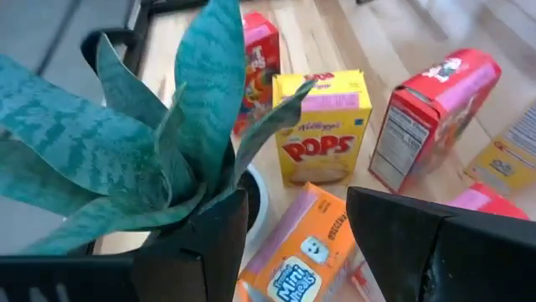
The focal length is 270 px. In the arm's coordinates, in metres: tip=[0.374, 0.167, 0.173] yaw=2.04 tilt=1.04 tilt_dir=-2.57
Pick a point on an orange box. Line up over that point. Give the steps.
Orange box: at (302, 251)
Spot straight below the gripper: (306, 249)
Offset right in the image ≈ -0.002 m
Offset up in the image ≈ -0.001 m
Image right, in the arm's axes = (cos(yaw), sin(yaw)) = (cos(2.04), sin(2.04)) = (-0.452, 0.892)
Image up, in the arm's axes = (-sin(yaw), cos(yaw)) = (-0.892, -0.452)
Move = offset right × image right + offset up × image up = -0.002 × (-0.452, 0.892) + (-0.001) × (-0.892, -0.452) = (0.002, -0.001) m
New position = tip + move = (0.374, 0.167) + (0.002, -0.001) = (0.376, 0.166) m
Length of the move = √(0.002² + (-0.001)²) = 0.002 m
Already lined up (within 0.02 m)? 0.002 < 0.02, so yes
